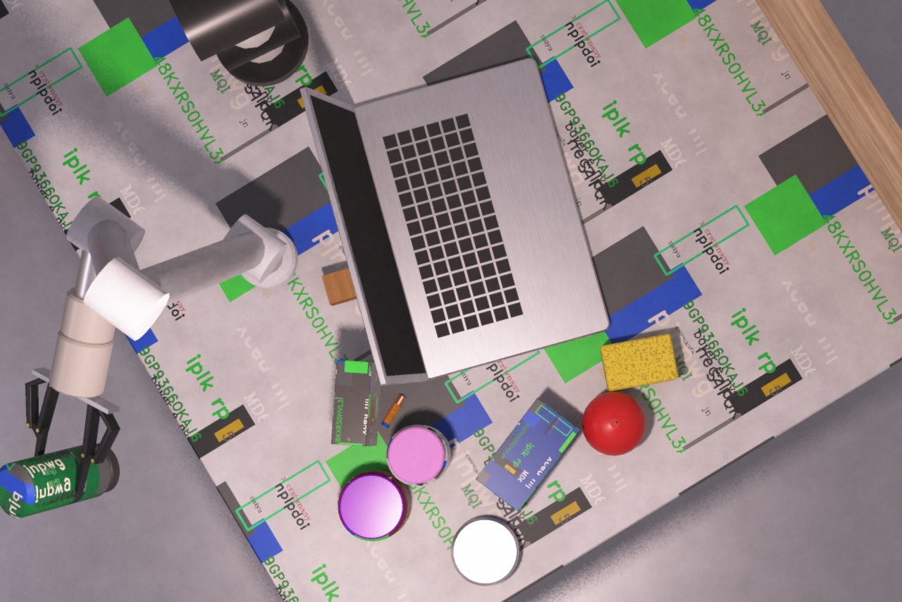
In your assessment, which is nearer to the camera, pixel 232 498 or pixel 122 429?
pixel 232 498

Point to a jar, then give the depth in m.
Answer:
(374, 505), 2.550 m

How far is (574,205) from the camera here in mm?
2658

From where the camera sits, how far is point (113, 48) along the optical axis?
2.707 m

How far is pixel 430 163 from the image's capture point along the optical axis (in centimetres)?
266.7

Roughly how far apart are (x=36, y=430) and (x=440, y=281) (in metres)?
0.566

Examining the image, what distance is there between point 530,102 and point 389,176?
200 mm

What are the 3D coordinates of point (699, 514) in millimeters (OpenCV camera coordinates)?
(406, 349, 3467)

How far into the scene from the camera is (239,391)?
8.765 ft

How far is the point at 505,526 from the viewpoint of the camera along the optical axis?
2.614m

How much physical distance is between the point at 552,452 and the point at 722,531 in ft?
3.162

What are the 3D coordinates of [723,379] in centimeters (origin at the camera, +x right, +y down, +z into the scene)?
(34.0, 9.8, 264.8)

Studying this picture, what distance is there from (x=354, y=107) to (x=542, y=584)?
1.099 m

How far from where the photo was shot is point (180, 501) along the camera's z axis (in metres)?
3.503

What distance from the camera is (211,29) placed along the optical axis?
2.156 meters

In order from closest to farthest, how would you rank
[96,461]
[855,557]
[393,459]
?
1. [96,461]
2. [393,459]
3. [855,557]

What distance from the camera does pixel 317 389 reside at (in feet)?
8.752

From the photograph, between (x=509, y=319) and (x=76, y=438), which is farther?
(x=76, y=438)
